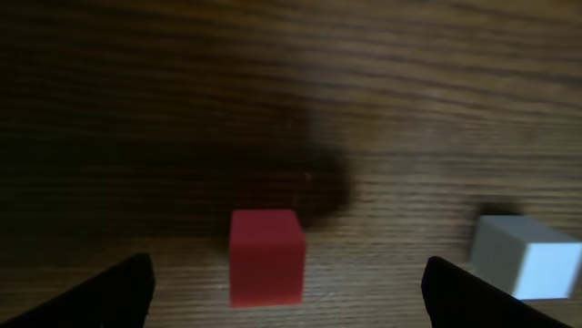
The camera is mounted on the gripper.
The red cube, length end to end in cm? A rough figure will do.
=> 4 centimeters
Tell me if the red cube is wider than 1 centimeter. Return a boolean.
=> True
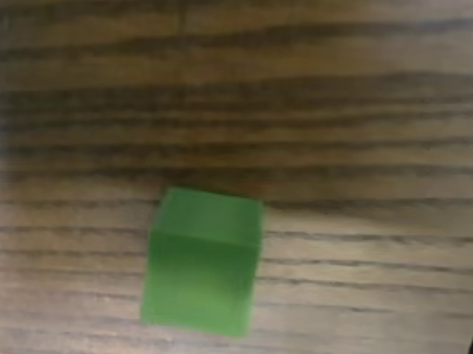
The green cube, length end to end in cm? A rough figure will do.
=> 3 centimeters
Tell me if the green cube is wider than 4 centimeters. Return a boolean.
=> False
